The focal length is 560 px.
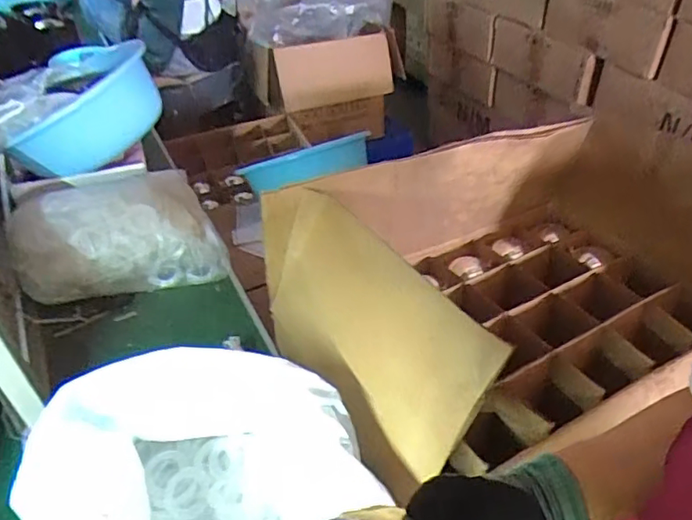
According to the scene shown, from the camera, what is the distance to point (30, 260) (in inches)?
38.30

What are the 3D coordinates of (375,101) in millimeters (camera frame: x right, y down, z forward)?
(125, -648, 2271)

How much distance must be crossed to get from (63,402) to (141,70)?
856 millimetres

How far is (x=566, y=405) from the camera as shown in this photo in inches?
30.38

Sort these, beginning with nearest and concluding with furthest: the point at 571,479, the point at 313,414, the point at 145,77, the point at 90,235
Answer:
the point at 571,479 → the point at 313,414 → the point at 90,235 → the point at 145,77

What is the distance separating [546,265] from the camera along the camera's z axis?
40.68 inches

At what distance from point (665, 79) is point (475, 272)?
994 millimetres

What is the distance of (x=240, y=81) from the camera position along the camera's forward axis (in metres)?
1.985

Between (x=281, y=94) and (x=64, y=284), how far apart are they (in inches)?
51.90

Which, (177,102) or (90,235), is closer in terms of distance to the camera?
(90,235)

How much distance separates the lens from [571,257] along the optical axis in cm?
105.1

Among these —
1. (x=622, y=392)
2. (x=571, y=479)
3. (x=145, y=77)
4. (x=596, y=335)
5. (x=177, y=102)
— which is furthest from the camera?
(x=177, y=102)

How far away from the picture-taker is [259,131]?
6.787 feet

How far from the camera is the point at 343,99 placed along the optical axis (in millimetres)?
2110

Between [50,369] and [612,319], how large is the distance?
0.887 m

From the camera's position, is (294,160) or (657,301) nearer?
(657,301)

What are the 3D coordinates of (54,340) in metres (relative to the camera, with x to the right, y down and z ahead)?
(-0.475, 0.131, 0.959)

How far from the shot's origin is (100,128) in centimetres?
139.0

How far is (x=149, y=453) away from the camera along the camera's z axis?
0.751 m

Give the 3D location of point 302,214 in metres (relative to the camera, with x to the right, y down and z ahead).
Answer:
(-0.063, -0.067, 0.824)

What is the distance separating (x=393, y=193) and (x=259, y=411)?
16.06 inches

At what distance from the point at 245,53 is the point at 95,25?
615 millimetres
